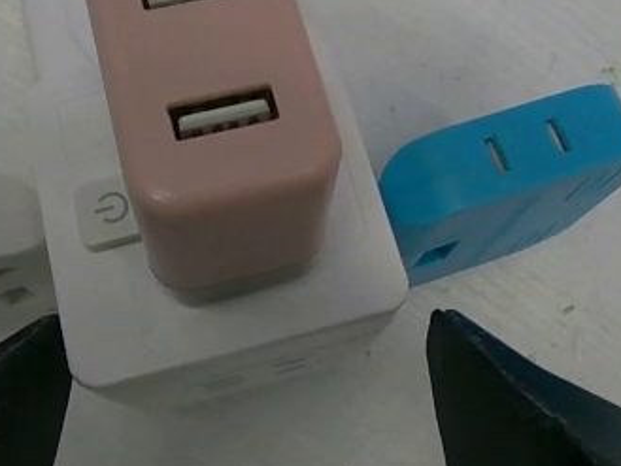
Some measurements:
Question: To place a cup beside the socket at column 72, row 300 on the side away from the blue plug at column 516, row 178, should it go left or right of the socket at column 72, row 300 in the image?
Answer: Left.

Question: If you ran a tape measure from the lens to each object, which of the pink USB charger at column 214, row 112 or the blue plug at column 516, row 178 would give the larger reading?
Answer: The blue plug.

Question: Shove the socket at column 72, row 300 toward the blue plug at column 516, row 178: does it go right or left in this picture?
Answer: Right.

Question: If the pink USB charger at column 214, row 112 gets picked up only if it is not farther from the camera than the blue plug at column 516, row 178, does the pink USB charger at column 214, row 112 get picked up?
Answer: Yes.

